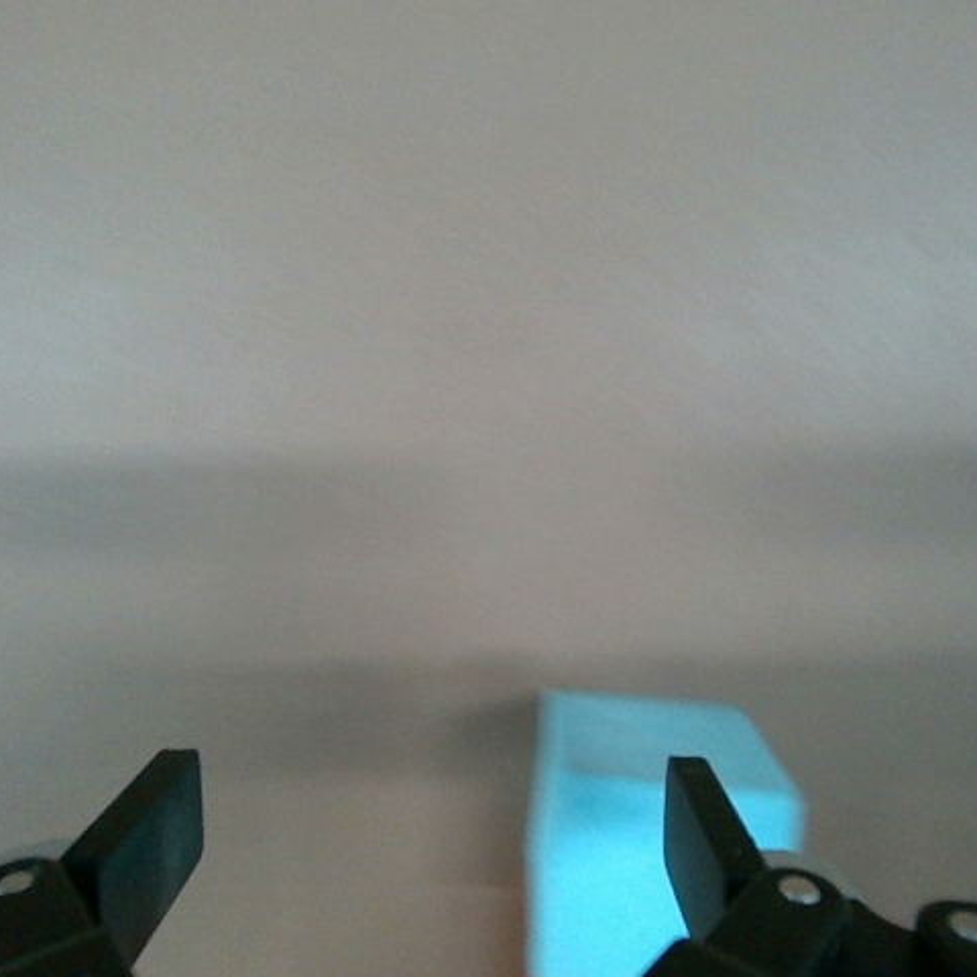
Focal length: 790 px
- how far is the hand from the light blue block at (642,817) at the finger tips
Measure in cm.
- 6.2 centimetres
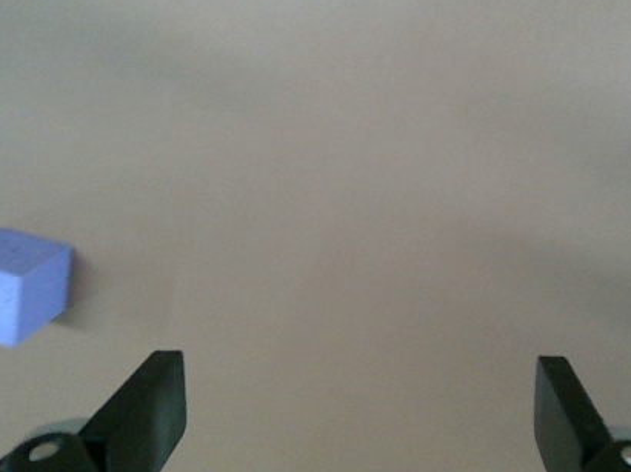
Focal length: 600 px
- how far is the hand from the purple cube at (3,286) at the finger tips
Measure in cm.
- 37.7 centimetres
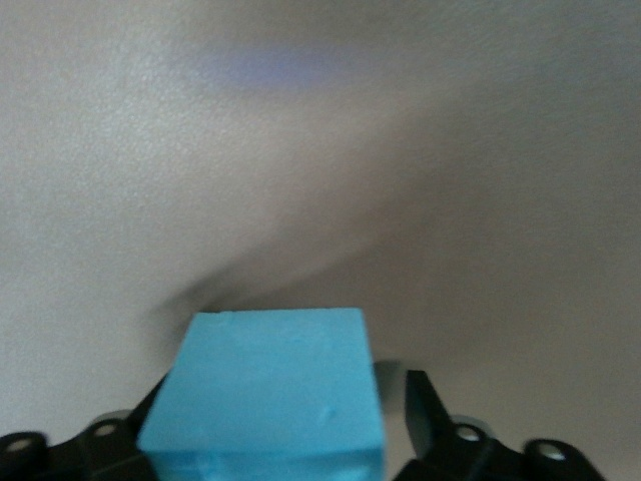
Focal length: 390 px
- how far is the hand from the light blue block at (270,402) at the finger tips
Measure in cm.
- 6.2 centimetres
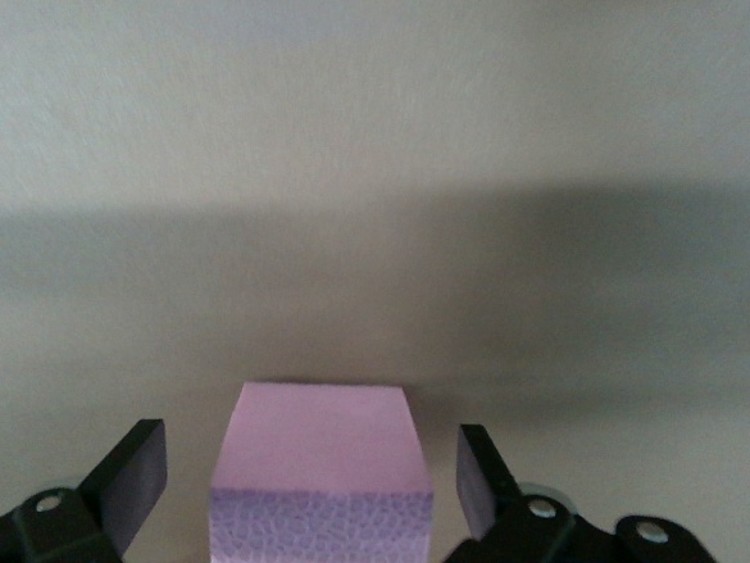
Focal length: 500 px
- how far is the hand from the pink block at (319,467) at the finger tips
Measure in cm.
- 3.4 centimetres
